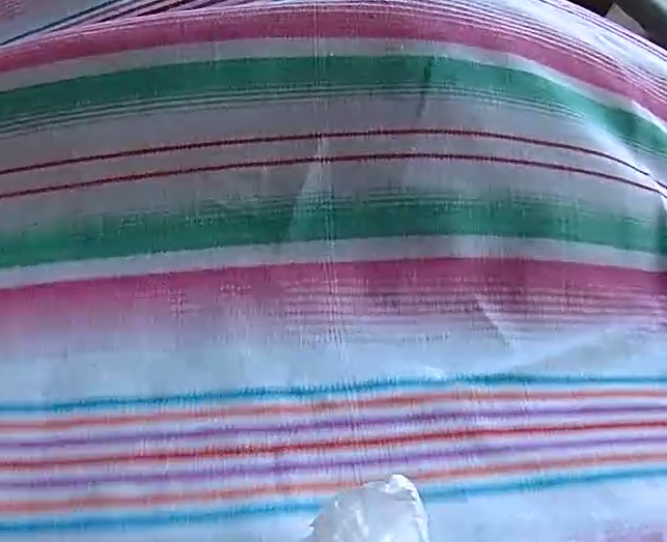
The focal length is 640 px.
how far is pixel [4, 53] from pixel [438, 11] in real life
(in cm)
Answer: 13.8 cm
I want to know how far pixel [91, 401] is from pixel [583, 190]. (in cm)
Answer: 16.2 cm
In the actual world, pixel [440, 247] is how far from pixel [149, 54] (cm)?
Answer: 10.5 cm
